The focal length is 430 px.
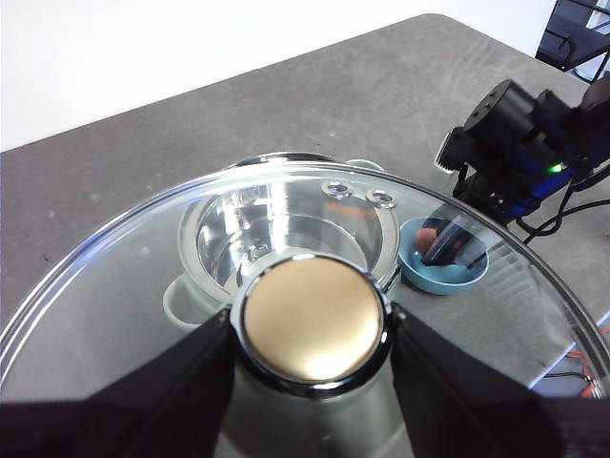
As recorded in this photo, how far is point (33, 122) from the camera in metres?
0.742

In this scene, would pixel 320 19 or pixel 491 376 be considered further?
pixel 320 19

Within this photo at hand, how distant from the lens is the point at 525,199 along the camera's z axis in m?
0.444

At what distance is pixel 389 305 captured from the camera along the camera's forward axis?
121 millimetres

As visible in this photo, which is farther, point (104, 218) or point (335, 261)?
point (104, 218)

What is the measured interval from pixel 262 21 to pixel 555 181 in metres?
0.684

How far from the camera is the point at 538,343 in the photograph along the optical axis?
518 mm

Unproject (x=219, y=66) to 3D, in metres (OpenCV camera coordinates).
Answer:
(-0.190, -0.336, 0.892)

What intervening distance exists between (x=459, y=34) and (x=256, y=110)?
561mm

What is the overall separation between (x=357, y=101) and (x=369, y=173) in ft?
2.259

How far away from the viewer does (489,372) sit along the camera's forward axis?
88mm

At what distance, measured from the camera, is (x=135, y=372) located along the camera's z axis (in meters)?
0.088

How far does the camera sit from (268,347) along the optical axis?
10.3 cm

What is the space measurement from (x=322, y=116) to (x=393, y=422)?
0.745 m

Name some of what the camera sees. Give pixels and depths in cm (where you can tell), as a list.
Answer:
- blue bowl [443,277]: 53.1 cm
- glass lid [125,287]

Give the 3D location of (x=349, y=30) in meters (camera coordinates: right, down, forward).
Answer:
(0.088, -0.473, 1.029)

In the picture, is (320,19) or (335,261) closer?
(335,261)

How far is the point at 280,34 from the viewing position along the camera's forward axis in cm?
92.9
